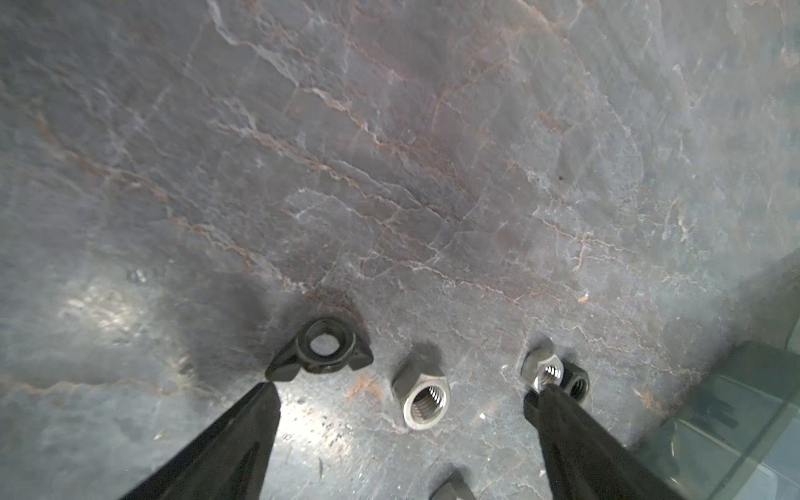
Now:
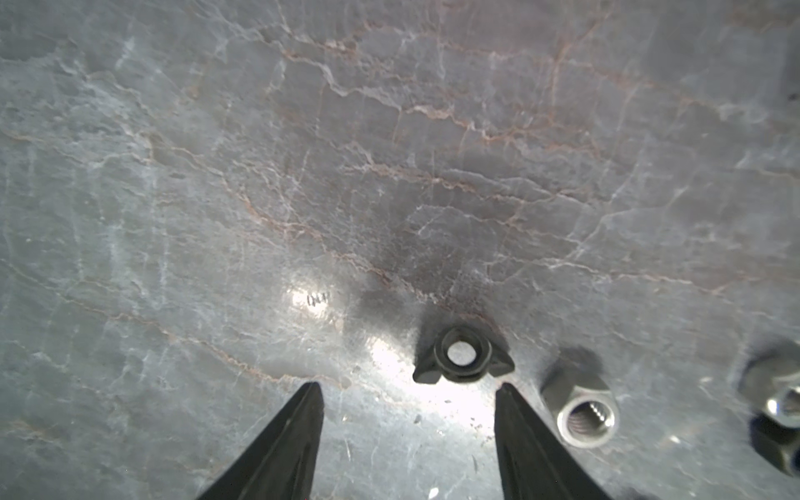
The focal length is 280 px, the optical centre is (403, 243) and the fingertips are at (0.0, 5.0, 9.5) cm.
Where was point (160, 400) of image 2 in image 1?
out of view
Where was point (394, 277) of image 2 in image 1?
[261, 260]
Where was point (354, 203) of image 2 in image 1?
[223, 166]
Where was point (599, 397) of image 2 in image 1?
[437, 382]
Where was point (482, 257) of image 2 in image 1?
[357, 252]
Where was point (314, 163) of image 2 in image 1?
[174, 105]
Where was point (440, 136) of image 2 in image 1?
[334, 125]
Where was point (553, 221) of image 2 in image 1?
[420, 229]
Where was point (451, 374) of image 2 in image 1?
[313, 364]
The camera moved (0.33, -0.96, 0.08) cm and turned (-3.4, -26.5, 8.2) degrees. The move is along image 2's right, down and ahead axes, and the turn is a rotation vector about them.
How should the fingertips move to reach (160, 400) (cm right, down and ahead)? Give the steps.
In image 1: out of view, so can't triangulate
Depth ≈ 12.5 cm
Right of the camera ≈ -10.9 cm
Down from the camera ≈ 6.6 cm
Offset = (right, down, depth) - fingertips = (-10.9, 6.6, 12.5) - (0.0, 5.0, 9.5) = (-10.9, 1.6, 3.0) cm
Between the fingers? no
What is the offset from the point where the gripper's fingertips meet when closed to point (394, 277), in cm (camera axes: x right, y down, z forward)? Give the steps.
In image 1: (261, 260)
Lens distortion: small
Without the rotation = (261, 260) rotated by (3.4, 26.5, -8.2) degrees = (403, 251)
Disparity in y = 251 - 277 = -26 px
Pixels from centre = 251 - 243 = 8 px
Depth = (focal length * move down - pixels from centre * move ahead) / disparity = (280 * (-0.96) - 8 * 0.08) / (-26) = (-268.8 - 0.64) / (-26) = -269.44 / (-26) = 10.4 cm
Right of the camera = (x - centre x) * depth / focal length = (394 - 403) * 10.4 / 280 = -0.3 cm
Down from the camera = (y - centre y) * depth / focal length = (277 - 243) * 10.4 / 280 = 1.3 cm
Offset = (right, down, depth) - fingertips = (-0.3, 1.3, 10.4) - (0.0, 5.0, 9.5) = (-0.3, -3.7, 0.9) cm
Between the fingers? no
